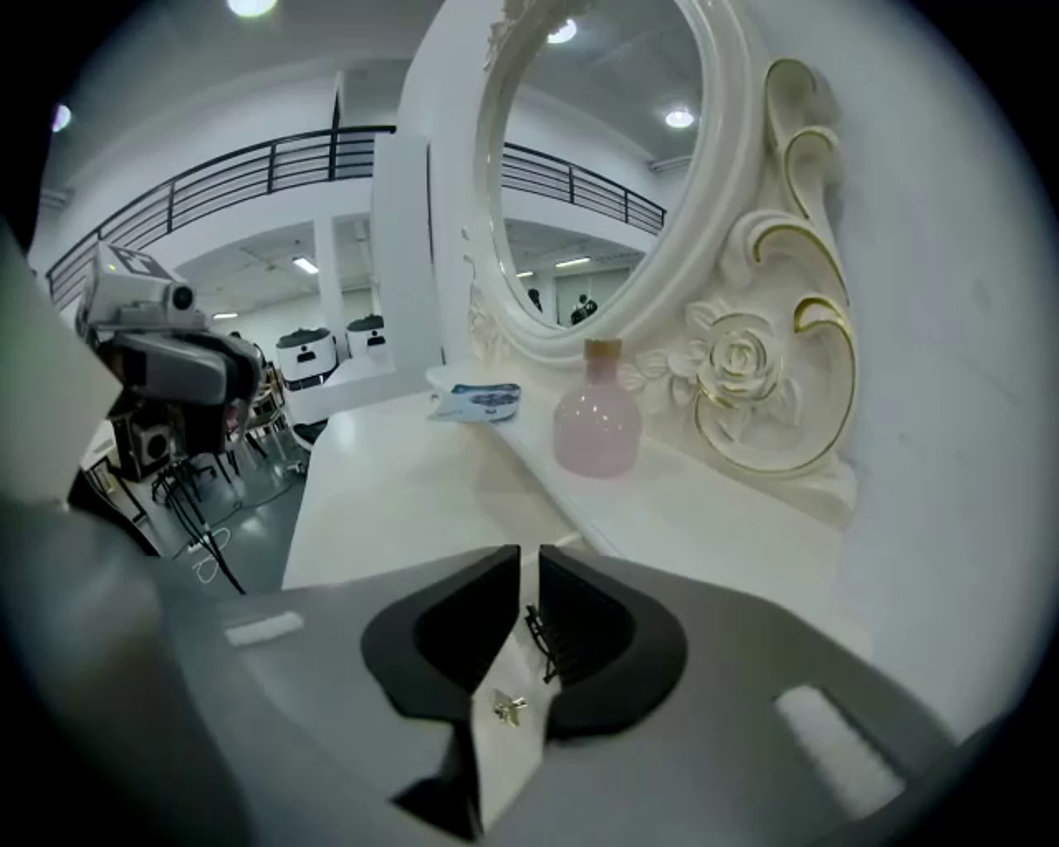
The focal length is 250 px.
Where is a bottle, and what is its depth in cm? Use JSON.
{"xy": [594, 421], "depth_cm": 19.1}
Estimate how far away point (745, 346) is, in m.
0.138
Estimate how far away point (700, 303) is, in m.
0.165
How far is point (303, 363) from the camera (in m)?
1.693
